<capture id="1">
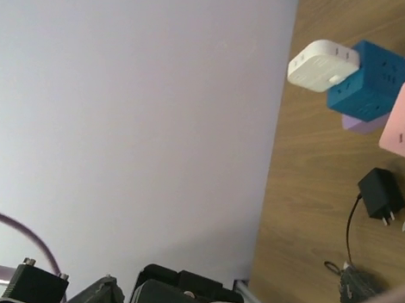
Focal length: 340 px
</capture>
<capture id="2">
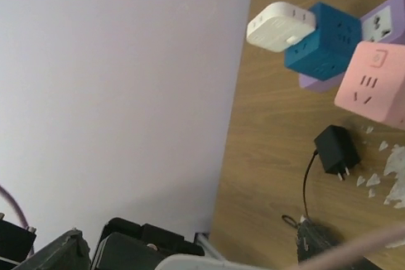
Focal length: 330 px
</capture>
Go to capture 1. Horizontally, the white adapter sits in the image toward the right.
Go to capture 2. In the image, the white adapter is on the right.
